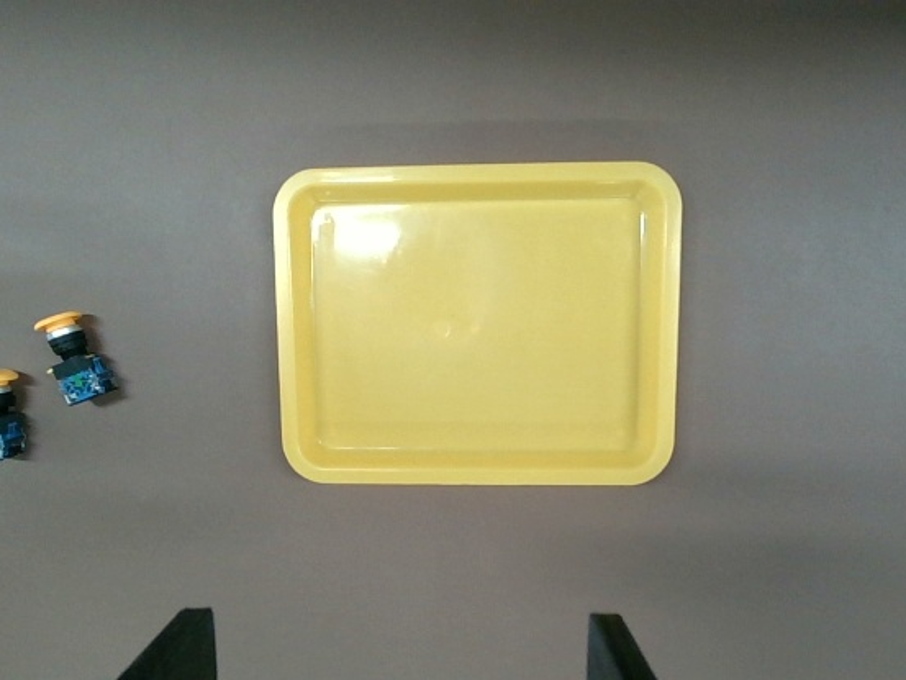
tool-frame move to the yellow tray located at (480, 315) = 0.041 m to the right; 0.084 m up; 0.401 m forward
